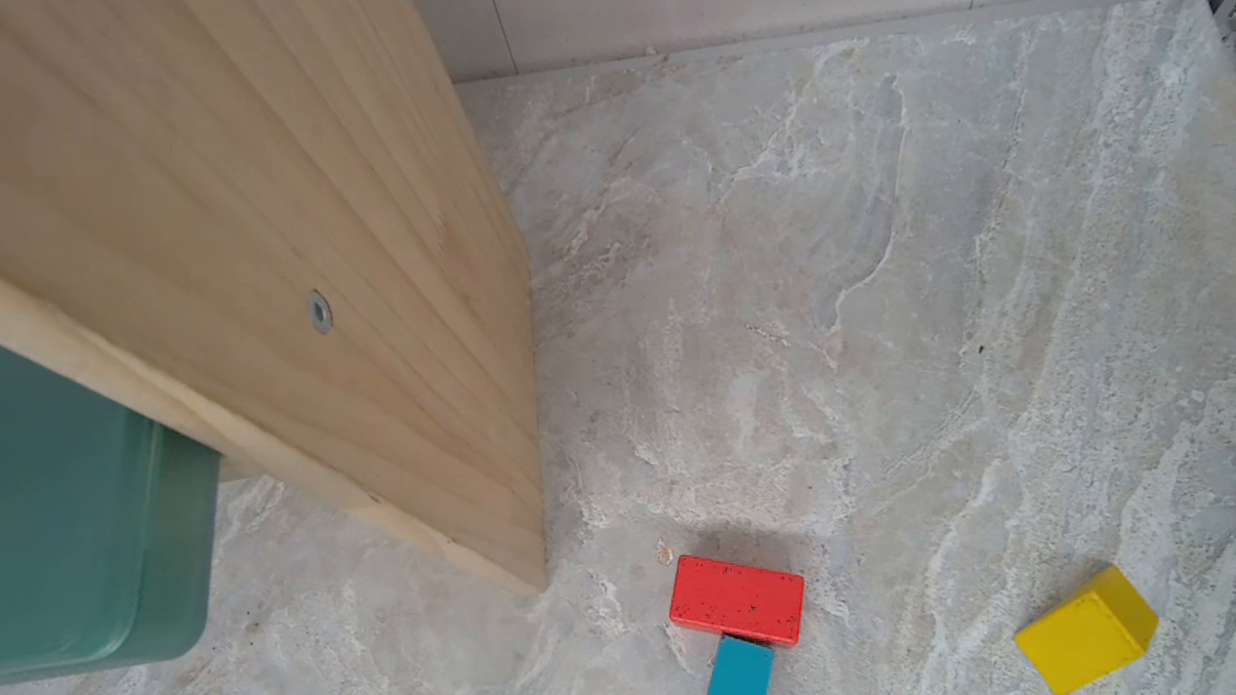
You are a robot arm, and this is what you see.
Suppose the robot picks up the red block at pixel (733, 600), then the yellow block at pixel (1096, 635). Which way does its hand move between the picks, right or left? right
If this image were displayed normally, would the yellow block at pixel (1096, 635) show up on the right or left half? right
